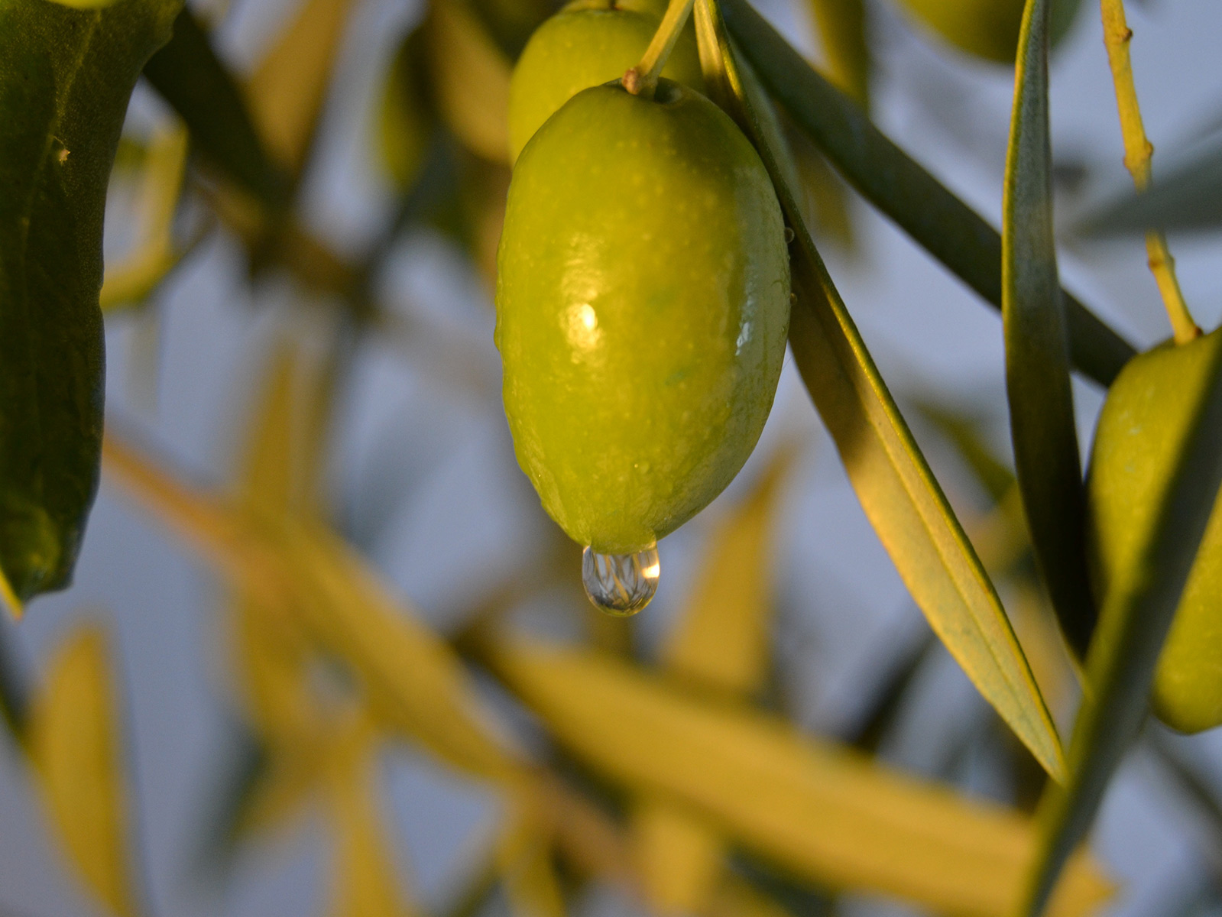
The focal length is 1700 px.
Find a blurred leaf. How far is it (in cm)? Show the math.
Pixel: (336, 614)
Endpoints: (109, 438), (520, 772)
Size in pixels = √((520 - 109)² + (772 - 438)²) = 530 px
True size ≈ 4.5 cm
Distance from the camera = focal length · true size / size in pixels = 1700 · 4.5 / 530 = 14.4 cm
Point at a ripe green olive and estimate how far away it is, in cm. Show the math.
Pixel: (640, 311)
Endpoints: (624, 553), (665, 79)
Size in pixels = √((665 - 624)² + (553 - 79)²) = 476 px
True size ≈ 2.1 cm
Distance from the camera = focal length · true size / size in pixels = 1700 · 2.1 / 476 = 7.5 cm
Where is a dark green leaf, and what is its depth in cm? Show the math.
Pixel: (215, 110)
Endpoints: (173, 22), (277, 208)
Size in pixels = √((277 - 173)² + (208 - 22)²) = 213 px
True size ≈ 1.3 cm
Distance from the camera = focal length · true size / size in pixels = 1700 · 1.3 / 213 = 10.4 cm
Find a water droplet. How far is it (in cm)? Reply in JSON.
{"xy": [621, 580], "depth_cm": 8.9}
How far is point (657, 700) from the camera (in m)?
0.137
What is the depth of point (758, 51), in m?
0.083
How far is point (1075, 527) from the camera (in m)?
0.083
